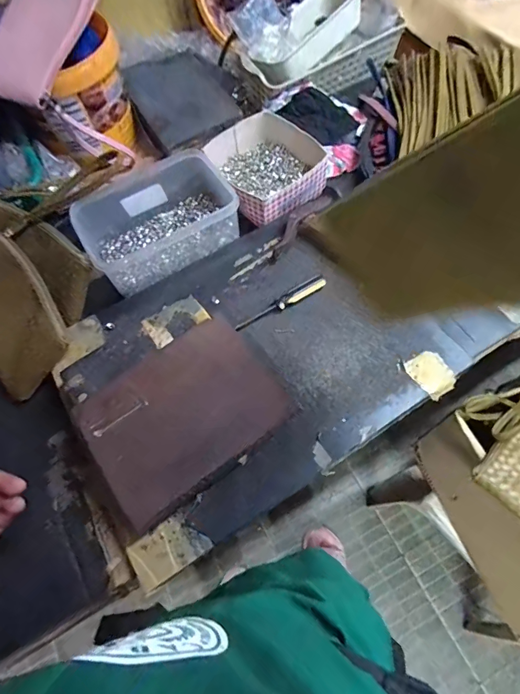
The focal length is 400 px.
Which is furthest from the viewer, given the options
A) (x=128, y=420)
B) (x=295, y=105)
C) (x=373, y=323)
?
(x=295, y=105)

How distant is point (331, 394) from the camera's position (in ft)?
1.416

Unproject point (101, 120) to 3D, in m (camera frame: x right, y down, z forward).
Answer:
(-0.241, -0.345, 0.606)

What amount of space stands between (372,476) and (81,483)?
915mm

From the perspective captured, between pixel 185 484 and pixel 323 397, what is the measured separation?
0.170 m

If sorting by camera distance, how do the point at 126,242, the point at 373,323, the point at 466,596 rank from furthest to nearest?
the point at 466,596 > the point at 126,242 > the point at 373,323

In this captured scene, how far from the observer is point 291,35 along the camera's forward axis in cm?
65.8

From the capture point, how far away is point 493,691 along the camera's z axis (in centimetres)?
92.6

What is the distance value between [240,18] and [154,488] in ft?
2.227

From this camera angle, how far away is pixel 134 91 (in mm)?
656

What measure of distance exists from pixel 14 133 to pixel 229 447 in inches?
22.30

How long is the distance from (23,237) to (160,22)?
49.3cm

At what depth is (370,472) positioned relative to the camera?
115.3 centimetres

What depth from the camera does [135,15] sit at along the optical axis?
67.8 cm

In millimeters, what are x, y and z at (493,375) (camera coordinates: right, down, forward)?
(609, 73, 1039)

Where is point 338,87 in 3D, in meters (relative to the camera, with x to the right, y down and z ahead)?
(0.135, -0.445, 0.683)

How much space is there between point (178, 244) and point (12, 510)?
0.368 metres

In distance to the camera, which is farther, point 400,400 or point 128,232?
point 128,232

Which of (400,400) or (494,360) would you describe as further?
(494,360)

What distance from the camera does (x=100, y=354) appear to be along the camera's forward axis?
42.9 cm

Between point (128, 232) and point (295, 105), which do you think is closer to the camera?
point (128, 232)

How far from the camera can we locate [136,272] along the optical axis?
0.531 meters

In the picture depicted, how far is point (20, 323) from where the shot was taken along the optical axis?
47.7 centimetres
